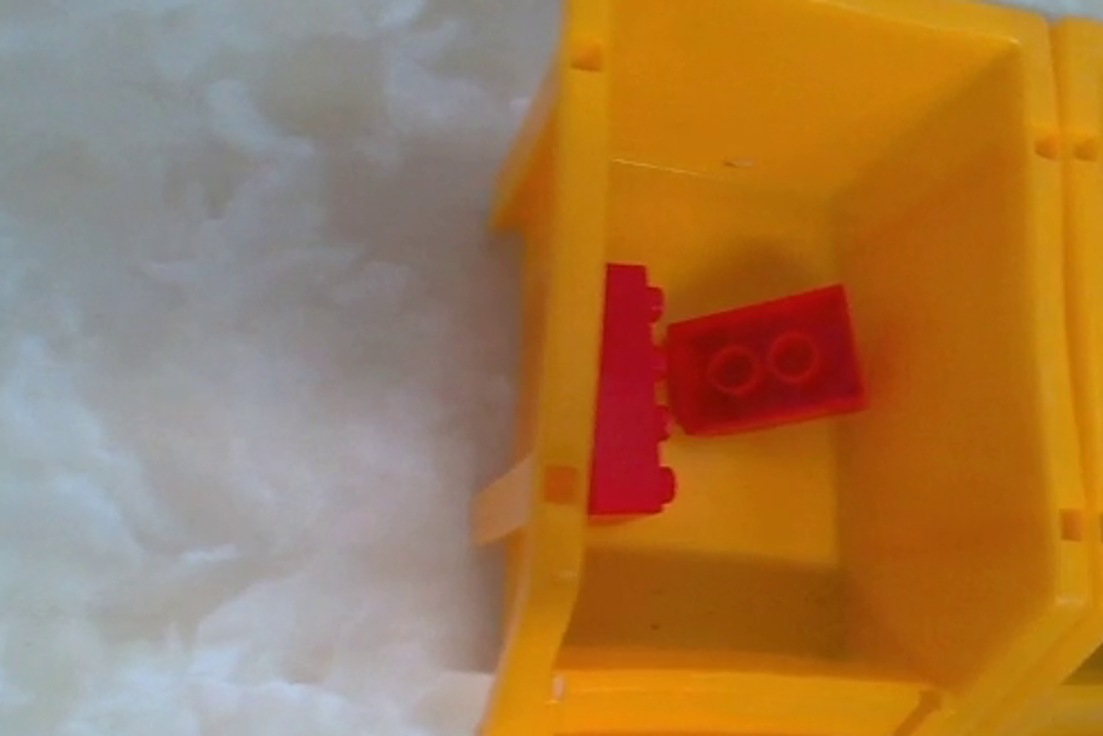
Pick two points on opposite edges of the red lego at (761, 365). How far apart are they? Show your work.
True size ≈ 3.3 cm
Edges: (750, 307), (773, 426)
Size in pixels = √((773 − 750)² + (426 − 307)²) = 121 px
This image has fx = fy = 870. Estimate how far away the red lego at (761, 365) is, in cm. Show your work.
Distance = focal length × true size / size in pixels = 870 × 3.3 / 121 = 23.7 cm
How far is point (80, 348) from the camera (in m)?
0.224
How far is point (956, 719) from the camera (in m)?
0.211
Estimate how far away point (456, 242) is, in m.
0.249
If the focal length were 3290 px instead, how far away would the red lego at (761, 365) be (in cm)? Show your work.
Distance = focal length × true size / size in pixels = 3290 × 3.3 / 121 = 89.7 cm
